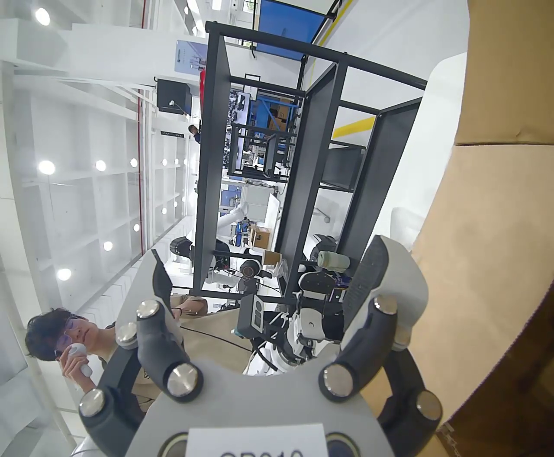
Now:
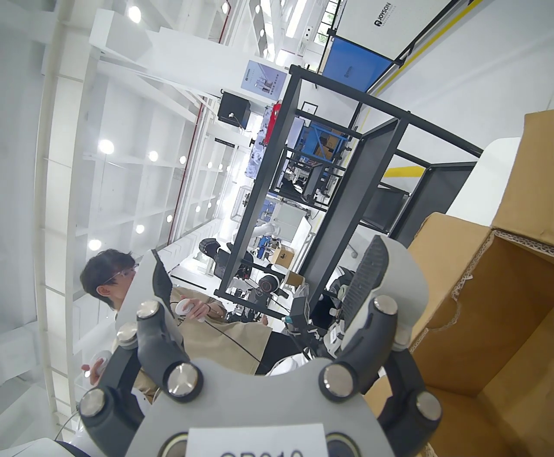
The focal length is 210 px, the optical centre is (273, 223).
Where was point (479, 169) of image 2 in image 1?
[428, 98]
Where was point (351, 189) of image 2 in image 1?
[306, 153]
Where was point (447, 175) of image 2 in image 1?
[397, 117]
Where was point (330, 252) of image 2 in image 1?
[299, 222]
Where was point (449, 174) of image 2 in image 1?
[399, 116]
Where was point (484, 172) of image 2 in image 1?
[433, 99]
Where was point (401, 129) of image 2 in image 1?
[341, 74]
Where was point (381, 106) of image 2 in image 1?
[314, 52]
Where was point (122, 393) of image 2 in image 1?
on the gripper
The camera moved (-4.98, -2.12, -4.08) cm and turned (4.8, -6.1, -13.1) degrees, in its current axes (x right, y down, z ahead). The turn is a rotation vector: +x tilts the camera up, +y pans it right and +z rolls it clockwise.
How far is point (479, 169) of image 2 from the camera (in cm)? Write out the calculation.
Same point in image 1: (428, 98)
Lens distortion: too large to triangulate
Estimated depth: about 43.2 cm
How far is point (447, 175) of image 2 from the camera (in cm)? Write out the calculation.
Same point in image 1: (397, 117)
Lens distortion: too large to triangulate
Estimated depth: about 81.5 cm
